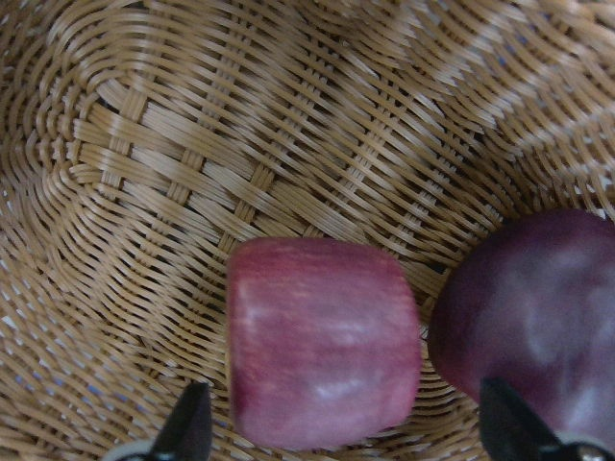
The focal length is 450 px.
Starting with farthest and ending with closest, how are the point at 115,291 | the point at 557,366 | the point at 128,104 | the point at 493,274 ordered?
the point at 115,291 → the point at 128,104 → the point at 493,274 → the point at 557,366

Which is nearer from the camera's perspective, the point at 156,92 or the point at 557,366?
the point at 557,366

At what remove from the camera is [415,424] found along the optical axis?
22.6cm

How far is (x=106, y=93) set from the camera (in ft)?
0.618

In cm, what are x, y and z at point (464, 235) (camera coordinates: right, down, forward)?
(6.9, 0.2, 20.0)

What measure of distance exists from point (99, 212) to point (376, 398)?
143 mm

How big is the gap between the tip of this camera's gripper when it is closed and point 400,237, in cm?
7.3

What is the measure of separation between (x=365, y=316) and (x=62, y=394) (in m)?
0.135

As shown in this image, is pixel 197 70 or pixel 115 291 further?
pixel 115 291

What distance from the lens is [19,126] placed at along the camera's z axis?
7.61 inches

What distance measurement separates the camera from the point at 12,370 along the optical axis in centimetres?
18.2

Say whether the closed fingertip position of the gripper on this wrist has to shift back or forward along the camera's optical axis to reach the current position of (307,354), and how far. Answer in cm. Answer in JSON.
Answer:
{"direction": "back", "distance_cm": 2.2}

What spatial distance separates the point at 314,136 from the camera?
0.632ft

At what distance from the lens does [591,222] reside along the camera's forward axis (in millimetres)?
166

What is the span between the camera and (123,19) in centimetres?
18.0

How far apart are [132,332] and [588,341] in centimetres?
19.1

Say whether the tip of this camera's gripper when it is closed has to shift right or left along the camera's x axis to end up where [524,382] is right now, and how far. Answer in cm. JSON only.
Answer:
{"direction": "right", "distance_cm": 6.1}

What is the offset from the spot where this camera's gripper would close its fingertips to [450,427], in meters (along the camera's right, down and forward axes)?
(0.059, 0.042, 0.064)

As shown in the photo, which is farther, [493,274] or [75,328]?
[75,328]

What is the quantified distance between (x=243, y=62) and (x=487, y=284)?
0.130 meters

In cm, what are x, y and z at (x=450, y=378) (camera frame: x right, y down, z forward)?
(5.6, 6.0, 17.9)

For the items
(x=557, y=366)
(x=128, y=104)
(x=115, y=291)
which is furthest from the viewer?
(x=115, y=291)

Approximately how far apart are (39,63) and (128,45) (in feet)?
0.126

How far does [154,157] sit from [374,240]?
104 millimetres

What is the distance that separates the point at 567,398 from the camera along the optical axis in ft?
0.475

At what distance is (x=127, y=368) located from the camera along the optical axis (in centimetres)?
20.7

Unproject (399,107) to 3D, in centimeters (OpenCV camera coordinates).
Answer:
(3.8, -5.3, 19.0)
